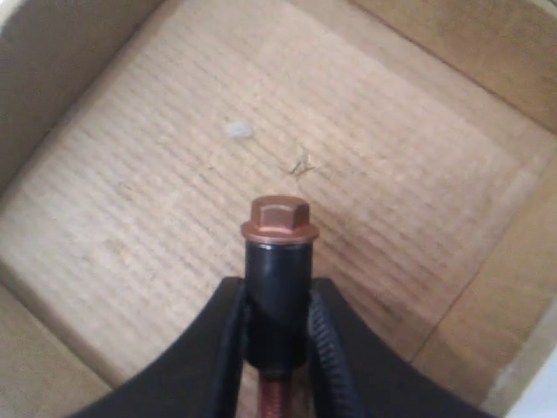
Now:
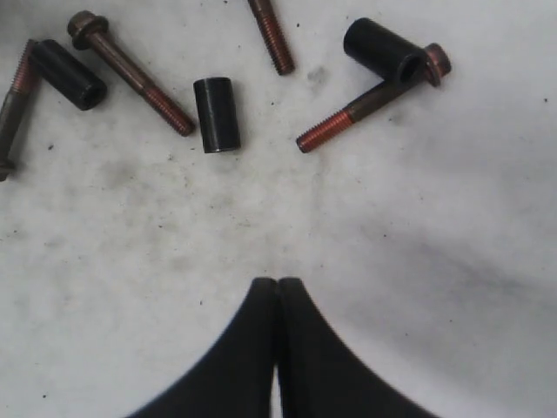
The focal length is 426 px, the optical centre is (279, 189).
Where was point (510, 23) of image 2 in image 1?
out of view
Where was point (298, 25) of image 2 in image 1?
out of view
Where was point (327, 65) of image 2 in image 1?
out of view
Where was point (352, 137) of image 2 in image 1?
out of view
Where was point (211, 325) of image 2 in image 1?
out of view
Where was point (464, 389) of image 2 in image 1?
out of view
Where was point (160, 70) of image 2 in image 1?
out of view
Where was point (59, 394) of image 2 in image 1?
out of view
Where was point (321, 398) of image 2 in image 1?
on the gripper
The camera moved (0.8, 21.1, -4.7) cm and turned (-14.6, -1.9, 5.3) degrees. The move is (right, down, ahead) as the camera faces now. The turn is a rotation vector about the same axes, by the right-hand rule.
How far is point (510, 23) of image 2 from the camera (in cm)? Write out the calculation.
Match in image 1: out of view, so can't triangulate
Depth: about 19.0 cm
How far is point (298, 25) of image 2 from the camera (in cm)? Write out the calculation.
Match in image 1: out of view, so can't triangulate
Depth: about 20.3 cm
